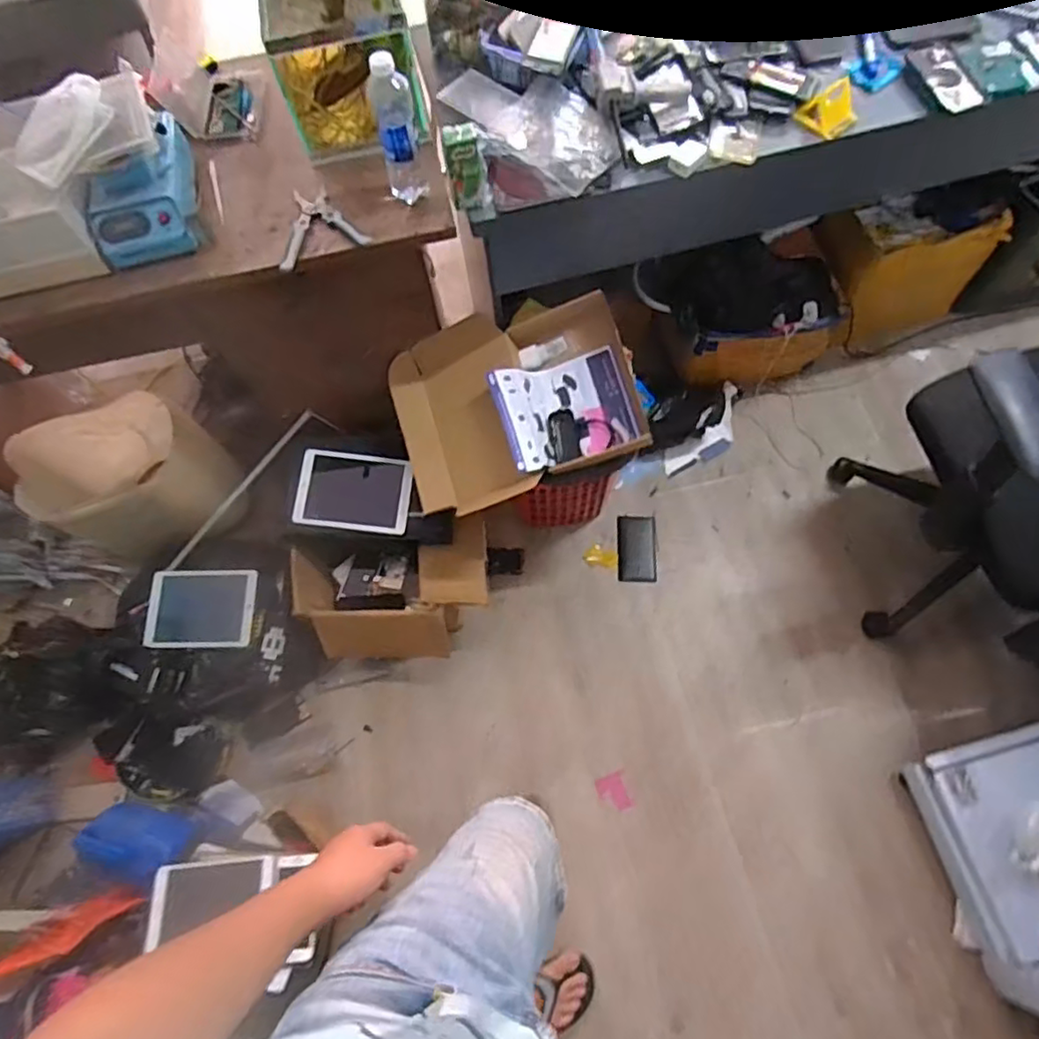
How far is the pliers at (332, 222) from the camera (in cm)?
100.6
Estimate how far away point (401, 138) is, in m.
0.916
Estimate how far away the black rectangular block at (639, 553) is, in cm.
156.4
